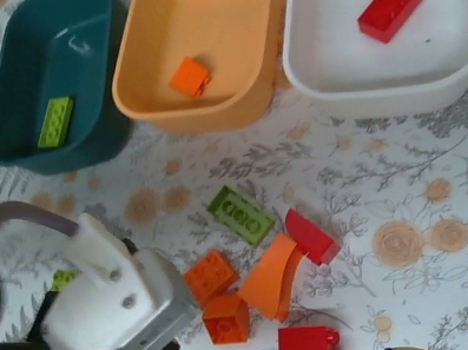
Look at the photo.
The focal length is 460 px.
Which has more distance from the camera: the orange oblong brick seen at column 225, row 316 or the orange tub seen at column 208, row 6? orange tub
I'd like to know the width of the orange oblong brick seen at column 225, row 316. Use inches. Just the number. 1.5
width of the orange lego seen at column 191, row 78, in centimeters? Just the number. 3.5
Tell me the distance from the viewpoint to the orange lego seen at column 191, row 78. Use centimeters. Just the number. 48.8
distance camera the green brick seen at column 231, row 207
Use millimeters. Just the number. 433
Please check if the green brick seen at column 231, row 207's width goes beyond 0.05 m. nope
